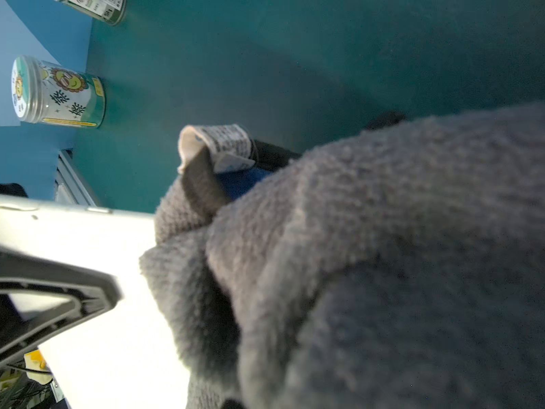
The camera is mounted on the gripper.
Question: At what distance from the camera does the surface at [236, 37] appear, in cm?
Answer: ~21.4 cm

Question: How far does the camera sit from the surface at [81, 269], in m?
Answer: ~0.116 m

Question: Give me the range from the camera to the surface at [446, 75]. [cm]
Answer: ~13.2 cm

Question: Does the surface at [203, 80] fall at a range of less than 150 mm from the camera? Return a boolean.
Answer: false

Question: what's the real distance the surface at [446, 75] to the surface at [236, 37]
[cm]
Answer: ~17.9 cm

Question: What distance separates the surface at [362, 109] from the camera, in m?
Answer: ~0.160 m

